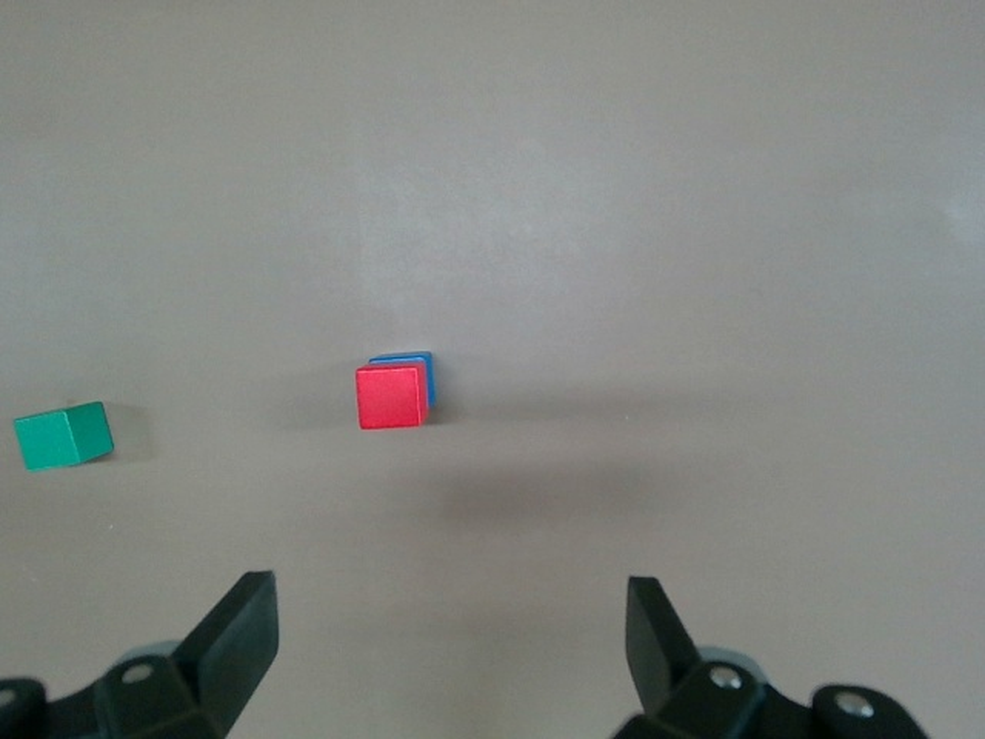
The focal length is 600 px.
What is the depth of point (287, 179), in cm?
54.5
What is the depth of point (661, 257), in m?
0.55
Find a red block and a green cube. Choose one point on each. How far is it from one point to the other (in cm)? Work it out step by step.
Red block: pixel (391, 391), depth ≈ 46.7 cm
Green cube: pixel (66, 438), depth ≈ 52.9 cm
Gap across the image ≈ 30.6 cm
Depth gap = 52.9 - 46.7 = 6.2 cm
Total distance = √(gap across the image² + depth gap²) = √(30.6² + 6.2²) = 31.2 cm
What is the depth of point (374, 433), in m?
0.57
